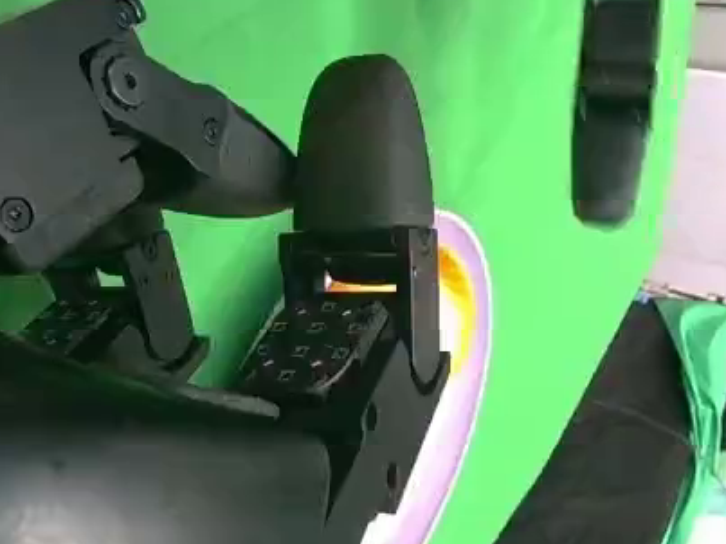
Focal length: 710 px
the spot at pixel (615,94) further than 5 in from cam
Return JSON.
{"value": true}

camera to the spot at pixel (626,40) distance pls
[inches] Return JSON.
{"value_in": 8.2}

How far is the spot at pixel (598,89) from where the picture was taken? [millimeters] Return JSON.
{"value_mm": 213}

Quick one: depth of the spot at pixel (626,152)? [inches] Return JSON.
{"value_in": 8.5}

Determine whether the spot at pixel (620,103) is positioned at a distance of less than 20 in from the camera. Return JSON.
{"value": true}

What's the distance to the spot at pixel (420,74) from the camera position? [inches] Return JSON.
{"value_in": 11.4}

